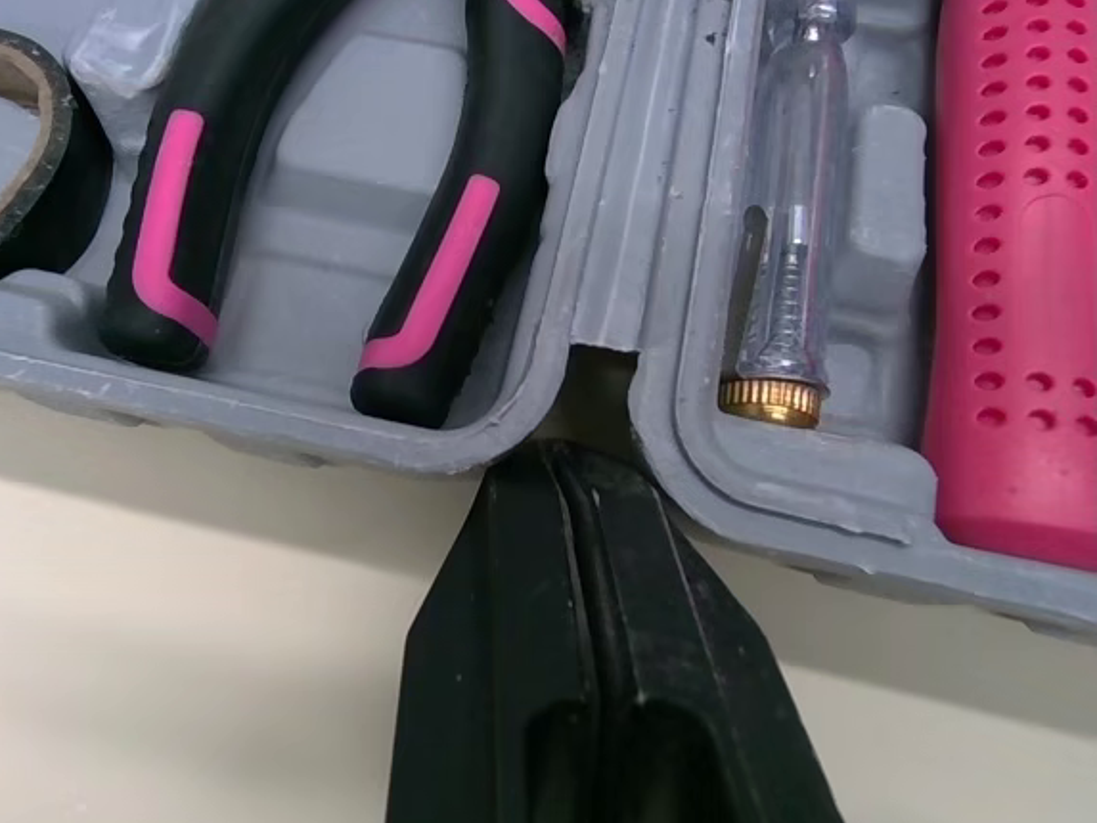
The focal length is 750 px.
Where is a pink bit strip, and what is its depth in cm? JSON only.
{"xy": [401, 351], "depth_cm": 9.2}
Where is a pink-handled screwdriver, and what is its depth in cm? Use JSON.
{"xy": [1013, 376], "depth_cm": 8.9}
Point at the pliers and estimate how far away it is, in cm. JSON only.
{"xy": [251, 31], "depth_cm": 11.0}
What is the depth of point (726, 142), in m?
0.090
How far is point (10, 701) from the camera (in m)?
0.106
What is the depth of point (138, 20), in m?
0.109
